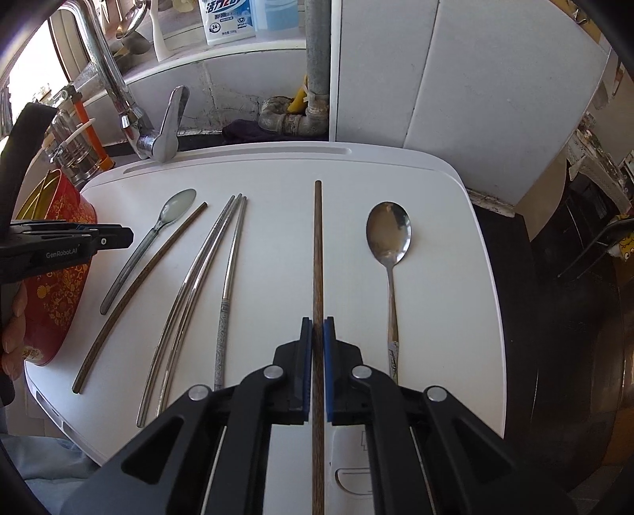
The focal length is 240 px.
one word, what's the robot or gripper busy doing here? Sorting
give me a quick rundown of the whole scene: A black two-finger gripper is over a white board with a brown chopstick lined up between its jaws. Two spoons, another brown chopstick and some metal chopsticks are laid out on the board, with a red and gold container at the left. Behind it are a chrome faucet, pipes and a tiled wall, with a dark floor off to the right.
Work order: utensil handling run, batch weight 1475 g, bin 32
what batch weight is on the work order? The batch weight is 1475 g.
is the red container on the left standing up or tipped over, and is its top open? Upright, open top
Which sits further from the lens, the metal spoon located at x=391, y=246 or point x=340, y=142? Answer in a sentence. Between point x=340, y=142 and the metal spoon located at x=391, y=246, the object deeper in the scene is point x=340, y=142.
